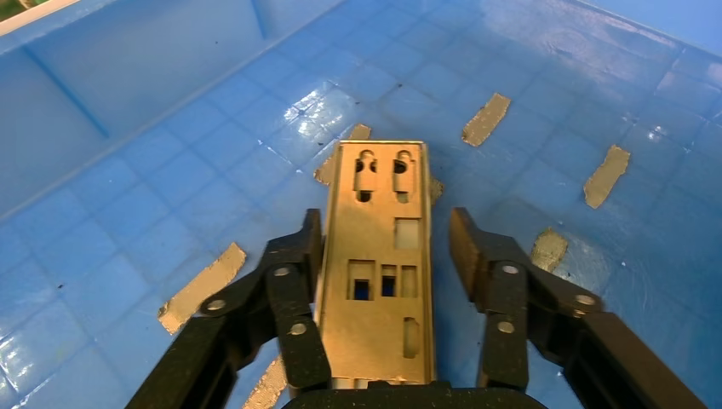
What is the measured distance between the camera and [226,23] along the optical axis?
239mm

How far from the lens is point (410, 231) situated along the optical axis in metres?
0.168

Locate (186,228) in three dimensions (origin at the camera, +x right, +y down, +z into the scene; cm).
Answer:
(-9.3, 1.0, 19.6)

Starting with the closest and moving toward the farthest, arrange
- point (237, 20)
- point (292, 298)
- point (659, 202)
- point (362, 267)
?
point (292, 298), point (362, 267), point (659, 202), point (237, 20)

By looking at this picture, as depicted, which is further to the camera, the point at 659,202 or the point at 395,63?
the point at 395,63

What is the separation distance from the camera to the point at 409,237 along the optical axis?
0.546ft

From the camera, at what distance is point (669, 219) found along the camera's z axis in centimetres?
18.6

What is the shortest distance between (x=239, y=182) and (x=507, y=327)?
164 millimetres

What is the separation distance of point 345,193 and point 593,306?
0.110 metres

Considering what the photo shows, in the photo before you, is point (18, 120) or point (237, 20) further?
point (237, 20)

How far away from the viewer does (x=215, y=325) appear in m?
0.095

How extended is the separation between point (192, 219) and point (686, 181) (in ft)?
0.873

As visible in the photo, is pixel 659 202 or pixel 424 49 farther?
pixel 424 49

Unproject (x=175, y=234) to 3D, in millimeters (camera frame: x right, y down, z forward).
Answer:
(-98, 13, 195)

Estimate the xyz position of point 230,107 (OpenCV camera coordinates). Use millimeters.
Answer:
(-86, -66, 242)

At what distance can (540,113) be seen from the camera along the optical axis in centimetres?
22.6

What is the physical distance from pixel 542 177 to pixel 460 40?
12.5cm

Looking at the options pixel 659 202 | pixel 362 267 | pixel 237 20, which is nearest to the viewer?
pixel 362 267

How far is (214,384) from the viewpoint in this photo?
0.291 ft

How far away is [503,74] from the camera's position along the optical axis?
0.244 meters

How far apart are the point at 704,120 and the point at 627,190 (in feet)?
0.257

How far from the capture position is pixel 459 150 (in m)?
0.214

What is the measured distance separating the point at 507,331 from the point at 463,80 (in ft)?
0.633
